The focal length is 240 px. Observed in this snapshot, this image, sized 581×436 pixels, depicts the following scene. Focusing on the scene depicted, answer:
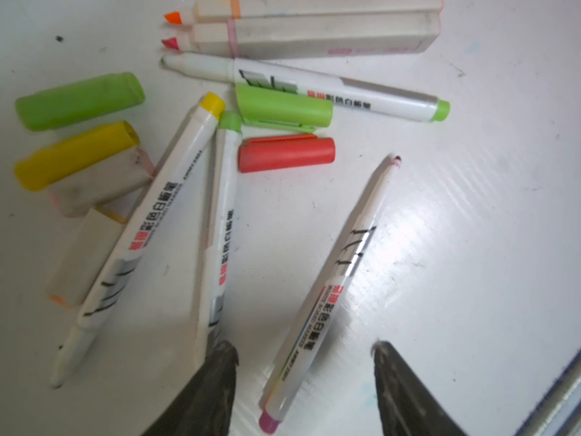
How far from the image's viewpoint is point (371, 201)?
118 mm

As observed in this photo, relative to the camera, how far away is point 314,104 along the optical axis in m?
0.107

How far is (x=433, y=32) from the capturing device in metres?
0.105

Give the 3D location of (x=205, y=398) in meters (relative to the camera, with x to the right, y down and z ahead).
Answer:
(-0.023, 0.047, 0.069)

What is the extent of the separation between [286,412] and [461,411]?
9.4 centimetres

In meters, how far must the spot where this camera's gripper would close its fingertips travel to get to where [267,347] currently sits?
0.029

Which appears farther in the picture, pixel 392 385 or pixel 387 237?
pixel 387 237

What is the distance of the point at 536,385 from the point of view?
126 millimetres

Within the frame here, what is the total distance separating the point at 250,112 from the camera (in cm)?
10.7

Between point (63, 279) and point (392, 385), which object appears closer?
point (392, 385)

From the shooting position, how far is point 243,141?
0.375 feet

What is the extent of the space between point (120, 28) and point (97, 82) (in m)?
0.028

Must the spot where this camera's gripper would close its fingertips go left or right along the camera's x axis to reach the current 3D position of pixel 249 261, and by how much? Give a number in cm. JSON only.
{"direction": "left", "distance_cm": 2.4}

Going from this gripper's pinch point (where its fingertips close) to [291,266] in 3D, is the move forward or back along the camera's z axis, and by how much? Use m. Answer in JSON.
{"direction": "forward", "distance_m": 0.022}

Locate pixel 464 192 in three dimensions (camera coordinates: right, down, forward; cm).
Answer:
(9.1, -1.2, 12.1)

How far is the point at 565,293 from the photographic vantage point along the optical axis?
0.126 metres

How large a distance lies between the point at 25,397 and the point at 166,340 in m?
0.060

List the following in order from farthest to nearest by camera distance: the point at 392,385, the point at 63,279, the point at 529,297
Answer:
the point at 529,297 > the point at 63,279 > the point at 392,385

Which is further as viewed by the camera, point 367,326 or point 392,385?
point 367,326

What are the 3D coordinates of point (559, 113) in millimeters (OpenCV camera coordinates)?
(147, -54, 123)

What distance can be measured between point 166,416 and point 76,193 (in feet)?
0.286

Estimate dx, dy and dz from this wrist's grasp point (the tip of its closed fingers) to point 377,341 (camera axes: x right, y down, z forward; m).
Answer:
(0.039, 0.007, 0.026)

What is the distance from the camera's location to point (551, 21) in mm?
122

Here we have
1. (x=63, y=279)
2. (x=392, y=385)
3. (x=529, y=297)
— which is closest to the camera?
(x=392, y=385)

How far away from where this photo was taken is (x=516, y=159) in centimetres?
12.2

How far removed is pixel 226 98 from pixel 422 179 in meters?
0.102
